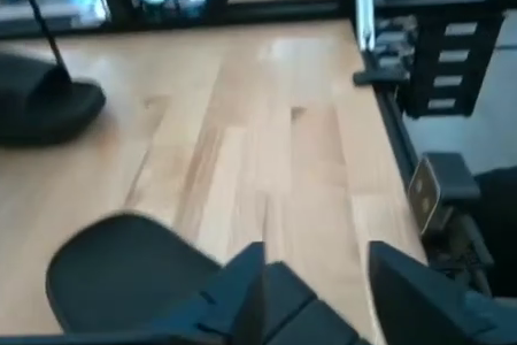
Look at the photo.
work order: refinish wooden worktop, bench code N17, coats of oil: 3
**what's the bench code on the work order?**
the bench code is N17.

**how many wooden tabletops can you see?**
there's one wooden tabletop.

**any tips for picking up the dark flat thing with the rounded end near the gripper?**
grip it by its edge

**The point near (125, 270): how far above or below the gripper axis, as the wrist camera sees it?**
6.8 centimetres down

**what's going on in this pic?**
a blurry view of a light wooden tabletop with dark, rounded objects on the left, gripper fingers at the bottom and black hardware along the right edge.

